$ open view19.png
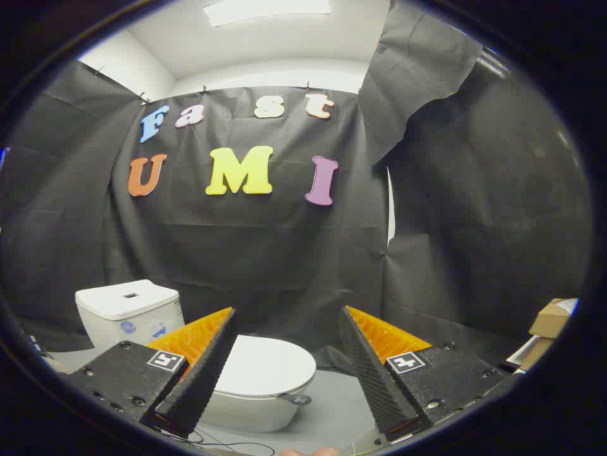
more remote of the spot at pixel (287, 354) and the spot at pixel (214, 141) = spot at pixel (214, 141)
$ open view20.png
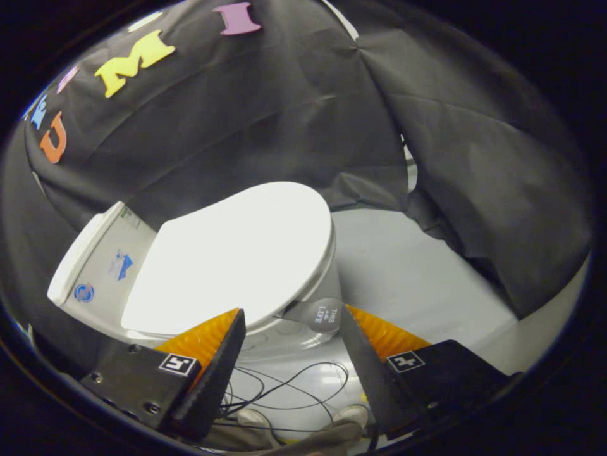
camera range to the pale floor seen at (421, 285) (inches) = 20.9
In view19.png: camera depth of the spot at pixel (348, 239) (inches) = 42.6
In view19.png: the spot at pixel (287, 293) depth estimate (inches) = 44.1
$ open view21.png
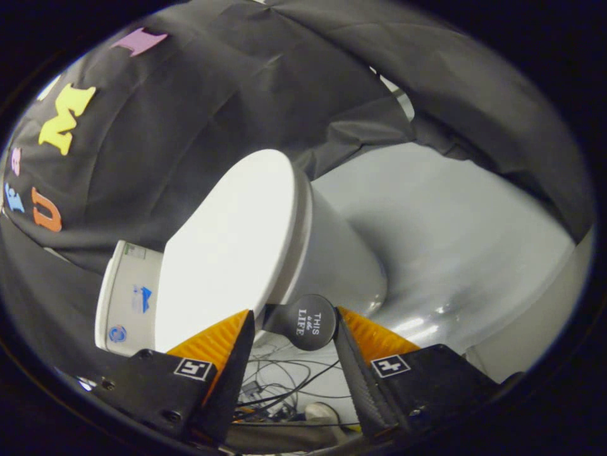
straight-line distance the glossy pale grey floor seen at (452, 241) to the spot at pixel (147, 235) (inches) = 57.2
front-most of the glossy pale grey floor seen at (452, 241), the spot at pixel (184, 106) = glossy pale grey floor seen at (452, 241)
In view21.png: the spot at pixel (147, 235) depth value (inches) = 38.7
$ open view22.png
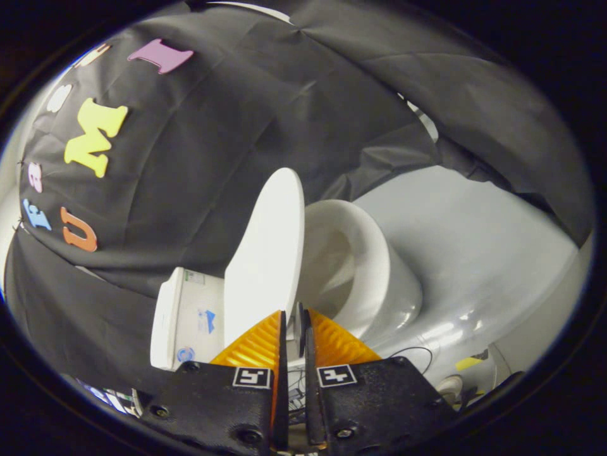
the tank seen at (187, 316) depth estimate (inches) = 16.4
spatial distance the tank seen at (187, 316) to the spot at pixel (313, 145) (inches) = 35.9
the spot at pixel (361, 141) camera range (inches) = 33.5
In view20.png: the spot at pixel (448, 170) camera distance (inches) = 18.1
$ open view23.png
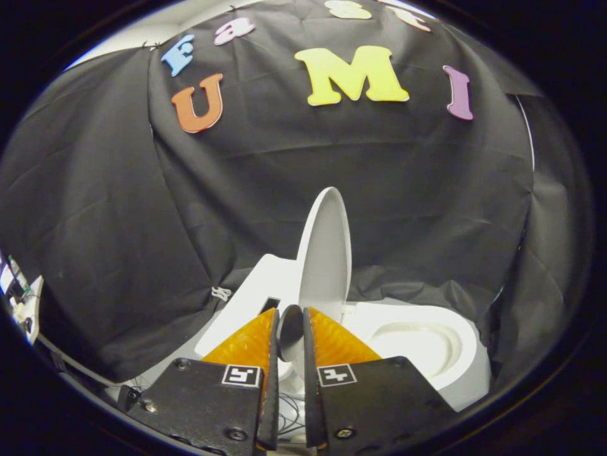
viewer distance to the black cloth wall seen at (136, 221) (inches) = 31.6
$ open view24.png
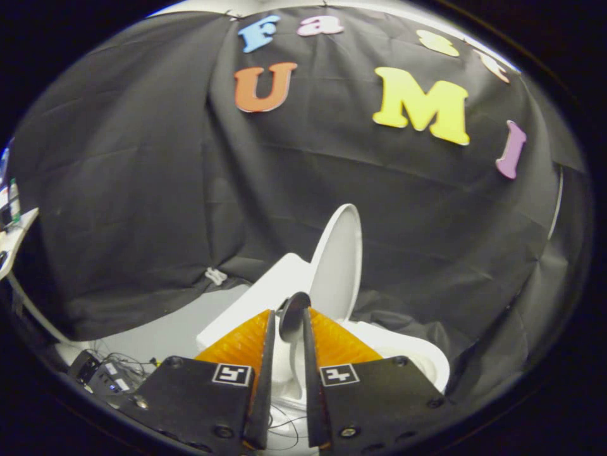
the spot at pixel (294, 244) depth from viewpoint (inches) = 46.1
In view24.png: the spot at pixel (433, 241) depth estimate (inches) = 32.2
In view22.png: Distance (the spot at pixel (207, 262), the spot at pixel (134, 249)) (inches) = 20.5
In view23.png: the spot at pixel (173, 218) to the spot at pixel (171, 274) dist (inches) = 15.6
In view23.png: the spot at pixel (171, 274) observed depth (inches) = 40.4
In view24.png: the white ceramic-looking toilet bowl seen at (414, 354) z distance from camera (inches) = 16.9
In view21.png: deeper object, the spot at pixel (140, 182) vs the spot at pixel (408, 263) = spot at pixel (140, 182)
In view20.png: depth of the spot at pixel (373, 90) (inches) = 22.3
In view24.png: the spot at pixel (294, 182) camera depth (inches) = 38.6
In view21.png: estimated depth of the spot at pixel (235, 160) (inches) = 34.7
